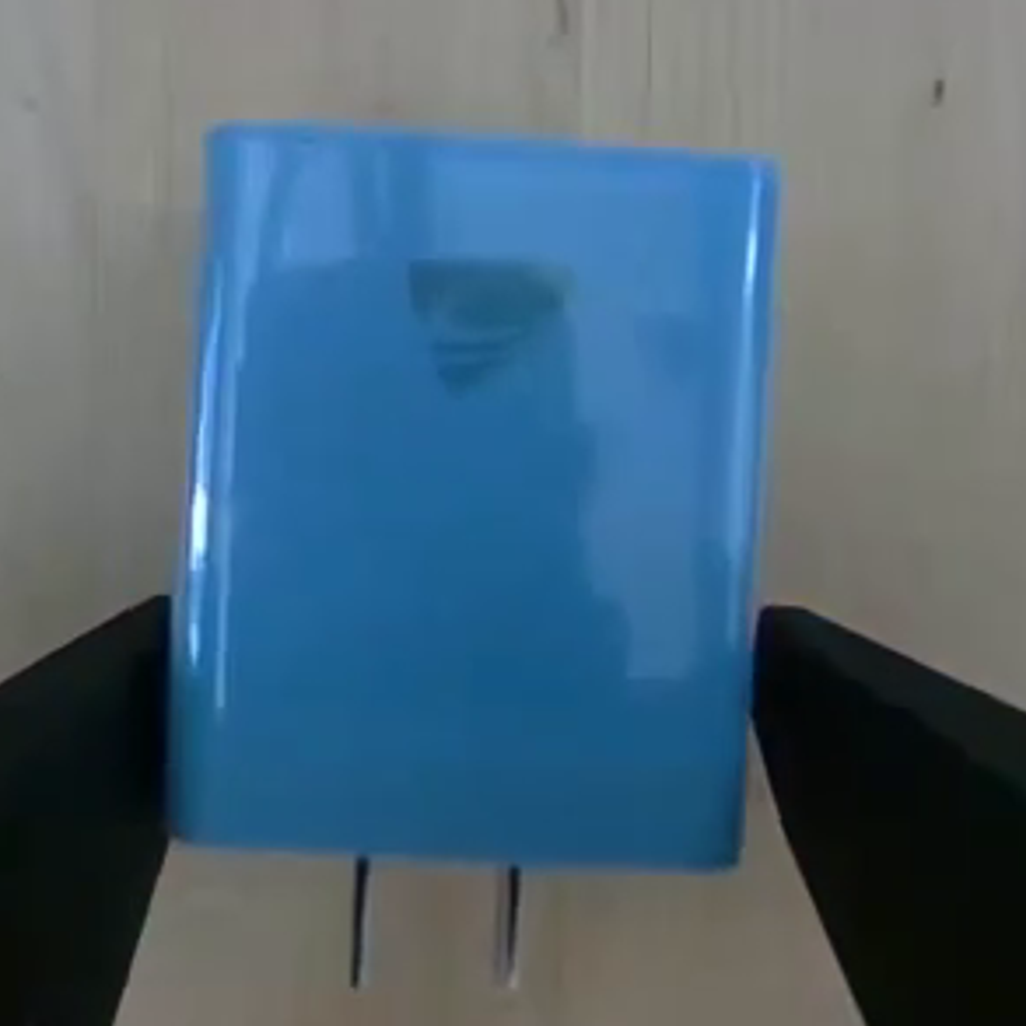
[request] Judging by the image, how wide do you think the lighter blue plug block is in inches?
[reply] approx. 1.6 inches
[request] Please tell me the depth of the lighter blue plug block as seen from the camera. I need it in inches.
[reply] approx. 3.2 inches
